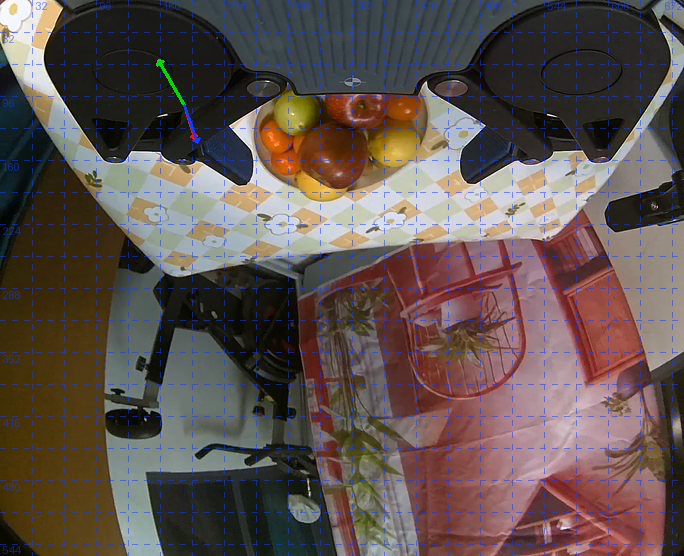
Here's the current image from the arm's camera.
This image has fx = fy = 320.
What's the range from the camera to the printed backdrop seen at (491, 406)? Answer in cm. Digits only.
82.8
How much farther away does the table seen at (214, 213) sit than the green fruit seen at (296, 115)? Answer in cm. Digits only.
16.2
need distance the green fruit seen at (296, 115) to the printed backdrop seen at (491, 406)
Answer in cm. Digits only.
92.8
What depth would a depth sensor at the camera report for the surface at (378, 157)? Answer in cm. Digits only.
33.5
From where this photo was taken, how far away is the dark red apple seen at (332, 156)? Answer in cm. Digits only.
26.9
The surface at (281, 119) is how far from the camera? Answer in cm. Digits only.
28.0
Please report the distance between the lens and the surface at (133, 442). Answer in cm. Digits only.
85.6
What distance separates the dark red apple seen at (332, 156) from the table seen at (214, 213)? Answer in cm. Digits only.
25.1
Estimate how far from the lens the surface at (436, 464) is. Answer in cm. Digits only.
85.4
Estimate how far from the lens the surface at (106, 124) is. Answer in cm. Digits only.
6.0
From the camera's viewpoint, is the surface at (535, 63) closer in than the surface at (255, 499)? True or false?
True
